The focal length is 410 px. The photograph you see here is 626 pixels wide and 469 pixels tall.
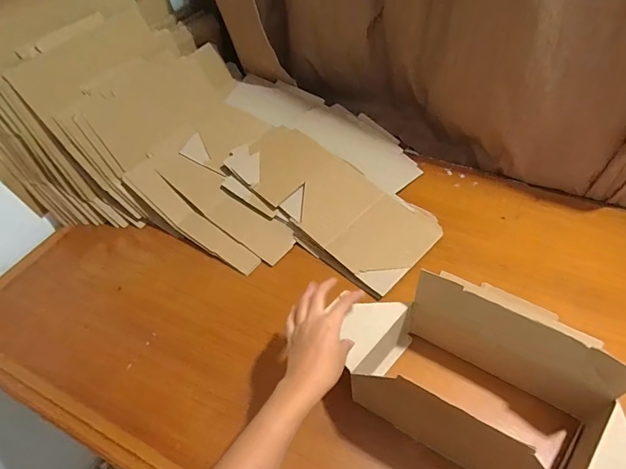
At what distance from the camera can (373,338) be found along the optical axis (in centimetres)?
53.3

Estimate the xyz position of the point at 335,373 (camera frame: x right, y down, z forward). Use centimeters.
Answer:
(2.7, 15.4, 45.2)

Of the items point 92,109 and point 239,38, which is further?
point 239,38

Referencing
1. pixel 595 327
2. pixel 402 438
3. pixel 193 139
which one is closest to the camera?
pixel 402 438

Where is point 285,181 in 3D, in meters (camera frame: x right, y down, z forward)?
(-0.052, -0.105, 0.813)

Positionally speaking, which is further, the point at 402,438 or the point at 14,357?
the point at 14,357

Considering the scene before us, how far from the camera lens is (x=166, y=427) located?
60.0 centimetres

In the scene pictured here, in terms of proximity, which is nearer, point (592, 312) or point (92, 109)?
point (592, 312)

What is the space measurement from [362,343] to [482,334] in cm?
21.1

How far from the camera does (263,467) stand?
0.39 m

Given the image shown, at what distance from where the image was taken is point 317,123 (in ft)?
3.08

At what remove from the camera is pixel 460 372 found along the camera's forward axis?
60.6cm

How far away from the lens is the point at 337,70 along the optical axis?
1.01 m

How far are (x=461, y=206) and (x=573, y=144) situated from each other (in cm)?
22.3

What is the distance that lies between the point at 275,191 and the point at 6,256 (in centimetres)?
50.3

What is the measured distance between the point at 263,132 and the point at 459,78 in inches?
16.42

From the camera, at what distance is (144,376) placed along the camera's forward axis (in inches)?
25.68

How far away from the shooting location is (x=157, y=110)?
2.734ft

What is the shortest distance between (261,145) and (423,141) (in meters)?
0.41

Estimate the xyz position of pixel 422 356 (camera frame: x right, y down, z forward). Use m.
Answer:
(0.172, 0.189, 0.620)

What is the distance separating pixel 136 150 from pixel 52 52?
0.637 ft

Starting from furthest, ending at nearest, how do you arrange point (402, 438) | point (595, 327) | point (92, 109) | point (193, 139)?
point (193, 139), point (92, 109), point (595, 327), point (402, 438)

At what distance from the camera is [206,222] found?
0.79 metres
